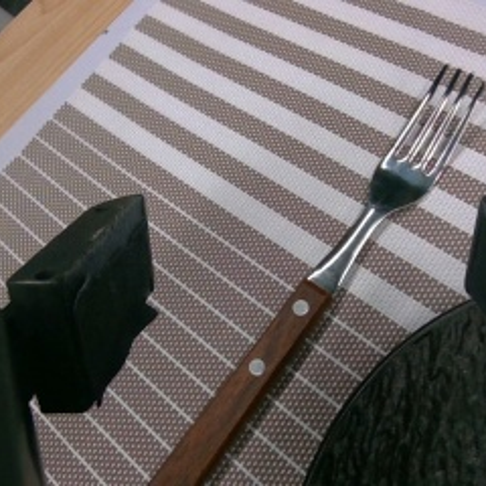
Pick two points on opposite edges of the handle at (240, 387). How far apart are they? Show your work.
True span ≈ 1.4 cm
Edge pixels: (227, 377), (257, 400)
Apparent span = √((257 - 227)² + (400 - 377)²) = 38 px
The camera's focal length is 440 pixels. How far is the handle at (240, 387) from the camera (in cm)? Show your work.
Depth = focal length · true span / apparent span = 440 · 1.4 / 38 = 16.2 cm
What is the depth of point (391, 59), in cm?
20.7
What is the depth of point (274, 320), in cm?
16.9
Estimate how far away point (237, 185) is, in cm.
19.8
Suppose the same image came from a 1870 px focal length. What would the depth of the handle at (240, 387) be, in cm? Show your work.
Depth = focal length · true span / apparent span = 1870 · 1.4 / 38 = 68.9 cm
